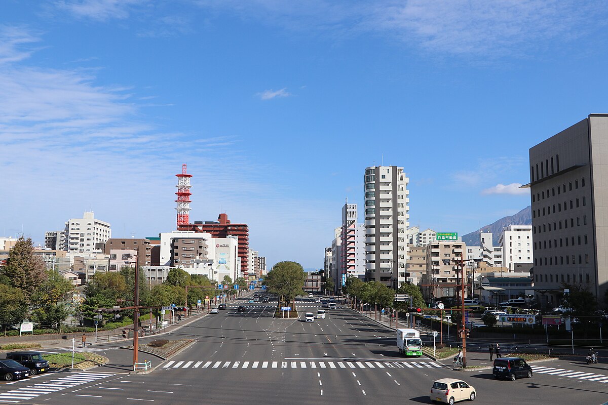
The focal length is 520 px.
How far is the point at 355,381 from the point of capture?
39.7m

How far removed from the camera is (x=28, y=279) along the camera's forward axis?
74812 millimetres

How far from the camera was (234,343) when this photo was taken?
66000 mm

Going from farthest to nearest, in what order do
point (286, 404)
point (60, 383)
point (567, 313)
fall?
point (567, 313), point (60, 383), point (286, 404)

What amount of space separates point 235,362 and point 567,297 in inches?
1839

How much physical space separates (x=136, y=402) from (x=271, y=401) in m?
8.51

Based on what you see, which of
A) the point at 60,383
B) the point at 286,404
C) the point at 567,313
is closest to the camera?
the point at 286,404

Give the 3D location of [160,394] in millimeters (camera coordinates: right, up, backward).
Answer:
(-9661, -12933, -34969)

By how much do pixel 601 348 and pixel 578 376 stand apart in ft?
78.9

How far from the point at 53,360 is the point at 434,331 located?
131 feet

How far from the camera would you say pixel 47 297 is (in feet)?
241

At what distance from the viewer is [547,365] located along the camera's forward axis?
50.4 m

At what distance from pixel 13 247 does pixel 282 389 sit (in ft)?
190

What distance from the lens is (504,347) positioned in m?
63.4

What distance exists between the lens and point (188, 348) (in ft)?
203

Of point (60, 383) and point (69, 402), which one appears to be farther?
point (60, 383)

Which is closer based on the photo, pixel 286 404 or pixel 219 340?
pixel 286 404

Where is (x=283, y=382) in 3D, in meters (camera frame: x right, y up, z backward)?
(-1.56, -13.65, -39.41)

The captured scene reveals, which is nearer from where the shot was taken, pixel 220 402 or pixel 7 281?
pixel 220 402

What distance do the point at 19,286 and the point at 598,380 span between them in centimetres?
7162

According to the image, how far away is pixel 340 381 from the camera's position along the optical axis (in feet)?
131

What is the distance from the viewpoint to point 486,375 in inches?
1736

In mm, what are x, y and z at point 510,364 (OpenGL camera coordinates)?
(16546, -12941, -41562)
